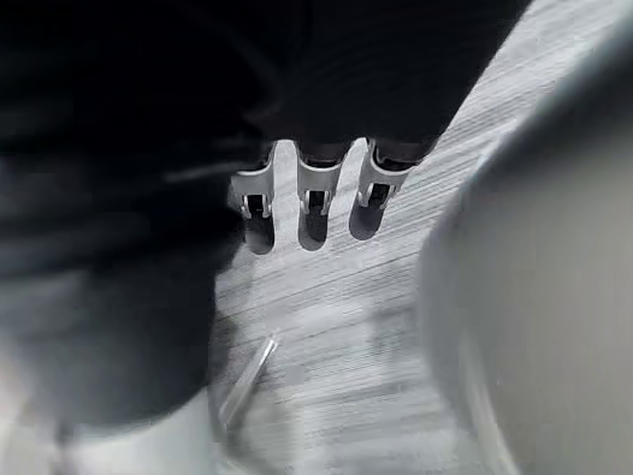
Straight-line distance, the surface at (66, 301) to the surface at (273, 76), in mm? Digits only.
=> 49
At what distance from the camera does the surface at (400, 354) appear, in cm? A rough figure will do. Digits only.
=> 60
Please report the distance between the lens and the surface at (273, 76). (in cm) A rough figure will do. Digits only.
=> 5
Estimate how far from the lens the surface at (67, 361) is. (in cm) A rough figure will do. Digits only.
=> 6
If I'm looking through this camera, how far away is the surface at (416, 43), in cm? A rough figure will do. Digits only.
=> 5
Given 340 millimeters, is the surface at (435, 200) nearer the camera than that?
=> No.
